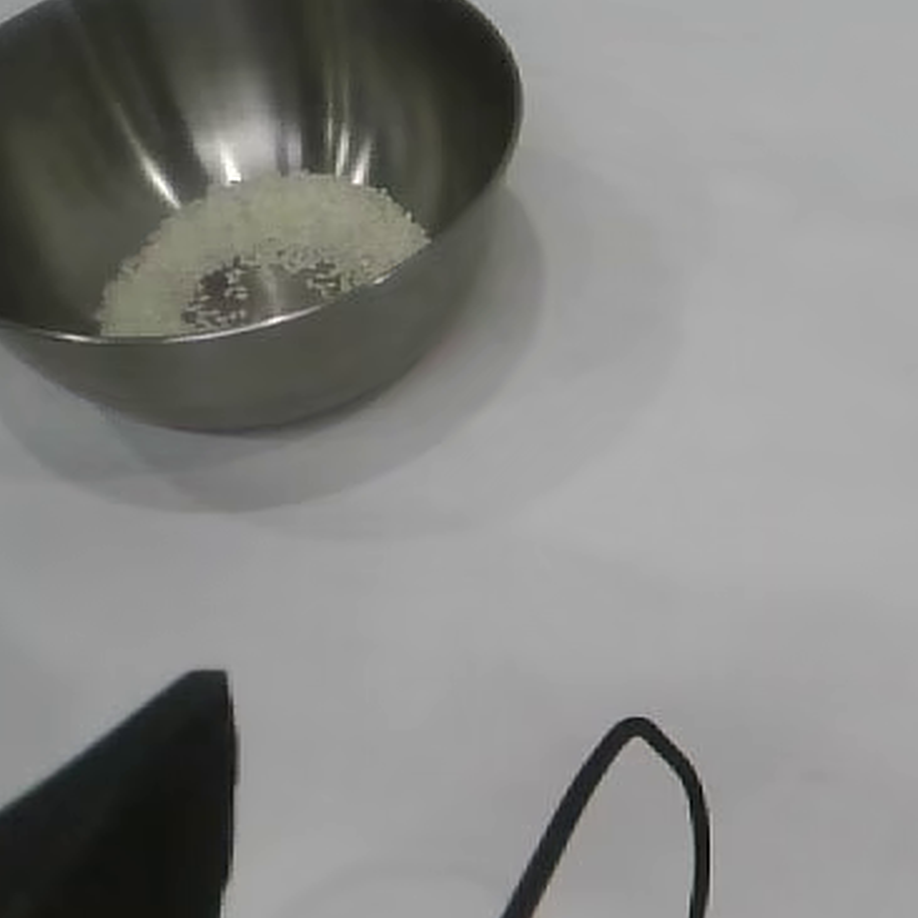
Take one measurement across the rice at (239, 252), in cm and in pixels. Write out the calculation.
Physical size ≈ 11.9 cm
Edge pixels: (104, 294), (397, 204)
Size in pixels = √((397 − 104)² + (294 − 204)²) = 307 px
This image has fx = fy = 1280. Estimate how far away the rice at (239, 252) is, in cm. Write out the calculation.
Distance = focal length × physical size / size in pixels = 1280 × 11.9 / 307 = 49.6 cm
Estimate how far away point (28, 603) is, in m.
0.418
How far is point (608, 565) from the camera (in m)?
0.427
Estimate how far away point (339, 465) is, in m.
0.455
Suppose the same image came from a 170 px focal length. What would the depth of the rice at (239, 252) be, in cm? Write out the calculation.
Distance = focal length × physical size / size in pixels = 170 × 11.9 / 307 = 6.6 cm
